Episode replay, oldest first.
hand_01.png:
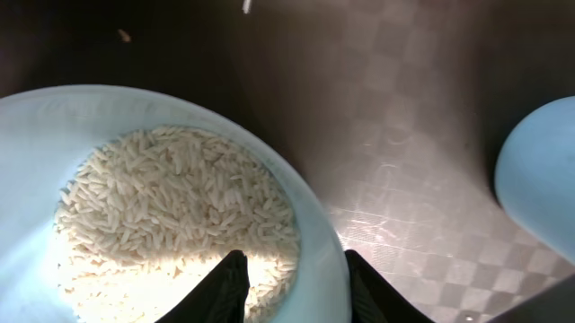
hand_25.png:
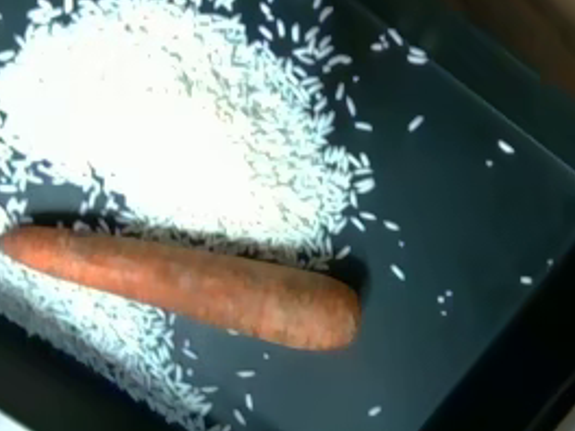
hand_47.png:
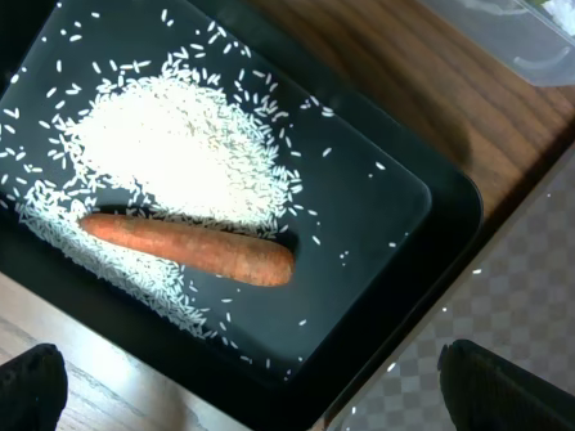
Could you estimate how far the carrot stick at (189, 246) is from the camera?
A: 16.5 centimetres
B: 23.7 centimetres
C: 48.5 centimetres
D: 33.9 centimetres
B
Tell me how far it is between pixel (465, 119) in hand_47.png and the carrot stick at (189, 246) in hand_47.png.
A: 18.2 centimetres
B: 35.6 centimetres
A
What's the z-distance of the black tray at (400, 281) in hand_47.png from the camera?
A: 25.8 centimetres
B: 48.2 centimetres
A
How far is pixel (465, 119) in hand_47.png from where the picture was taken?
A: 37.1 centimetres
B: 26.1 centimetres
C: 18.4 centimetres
B
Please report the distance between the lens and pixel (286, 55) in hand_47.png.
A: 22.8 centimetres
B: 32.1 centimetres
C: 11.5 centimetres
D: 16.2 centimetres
A
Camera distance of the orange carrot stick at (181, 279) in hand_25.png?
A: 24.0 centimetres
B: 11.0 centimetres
A
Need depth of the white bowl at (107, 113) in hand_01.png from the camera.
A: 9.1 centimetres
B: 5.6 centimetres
A
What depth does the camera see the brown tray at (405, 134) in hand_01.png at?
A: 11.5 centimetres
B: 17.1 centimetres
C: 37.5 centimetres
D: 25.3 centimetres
A
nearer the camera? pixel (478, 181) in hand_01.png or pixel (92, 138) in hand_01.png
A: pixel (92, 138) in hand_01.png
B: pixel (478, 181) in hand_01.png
A
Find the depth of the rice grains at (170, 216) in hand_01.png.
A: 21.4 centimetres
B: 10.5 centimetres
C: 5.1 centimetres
B
